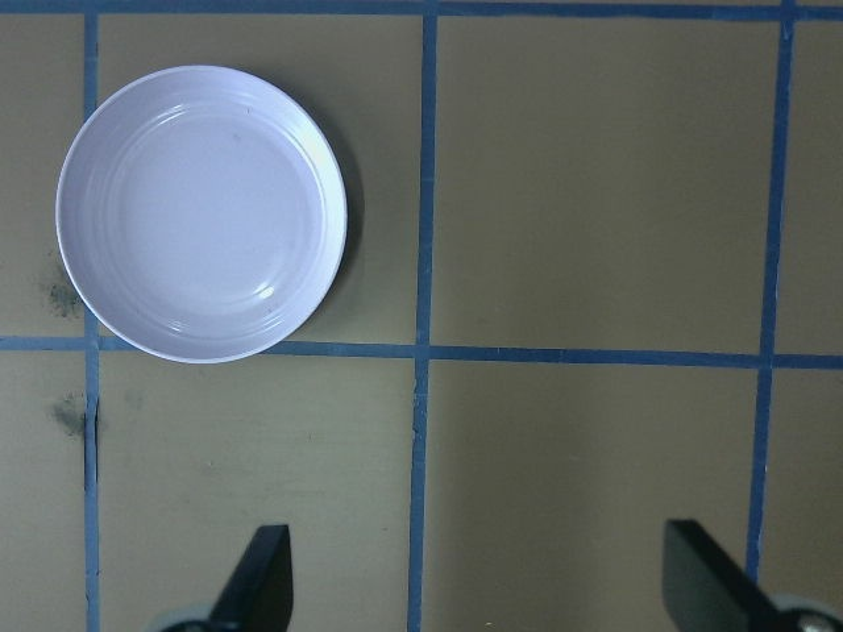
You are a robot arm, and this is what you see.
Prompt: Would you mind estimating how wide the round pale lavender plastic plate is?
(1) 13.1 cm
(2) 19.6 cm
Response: 2

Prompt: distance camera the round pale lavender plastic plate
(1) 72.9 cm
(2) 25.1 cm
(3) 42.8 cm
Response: 3

